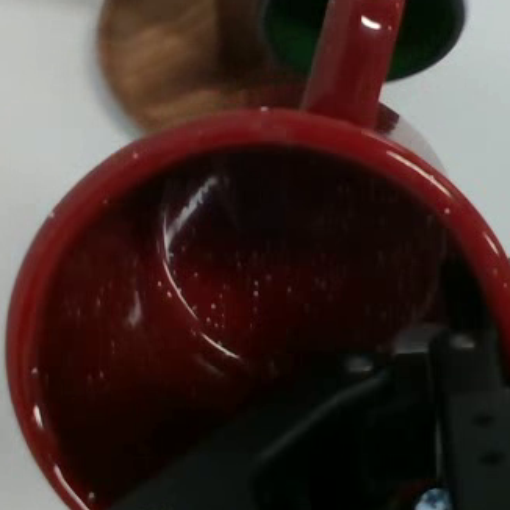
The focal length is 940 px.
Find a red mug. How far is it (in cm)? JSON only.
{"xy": [247, 243], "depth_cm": 23.1}
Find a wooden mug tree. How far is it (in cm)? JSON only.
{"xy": [182, 53], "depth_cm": 46.6}
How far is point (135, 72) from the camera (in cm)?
46.0
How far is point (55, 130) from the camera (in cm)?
45.9
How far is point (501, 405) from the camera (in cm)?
12.5
